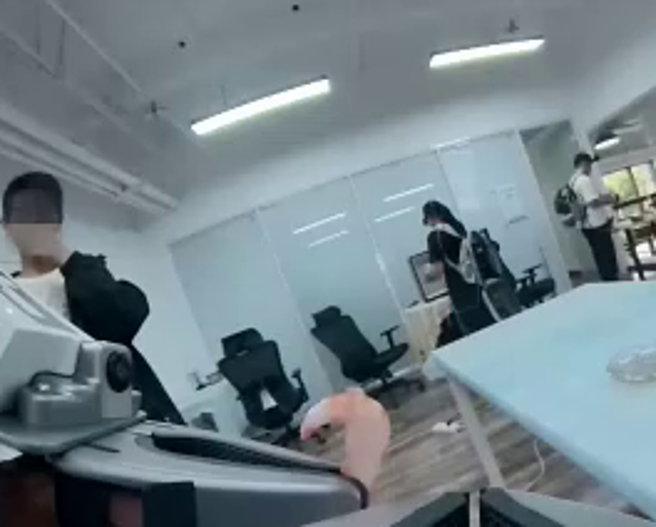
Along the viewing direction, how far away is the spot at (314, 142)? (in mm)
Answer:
Depth: 4432 millimetres.
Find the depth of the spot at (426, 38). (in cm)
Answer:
About 387.9 centimetres.
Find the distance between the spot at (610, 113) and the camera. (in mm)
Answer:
Looks like 3397 millimetres.
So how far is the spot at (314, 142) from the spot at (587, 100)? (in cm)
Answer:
The distance is about 335.7 centimetres.
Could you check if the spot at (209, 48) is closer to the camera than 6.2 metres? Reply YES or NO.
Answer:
YES
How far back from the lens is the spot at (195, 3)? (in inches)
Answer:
116.5 inches from the camera.
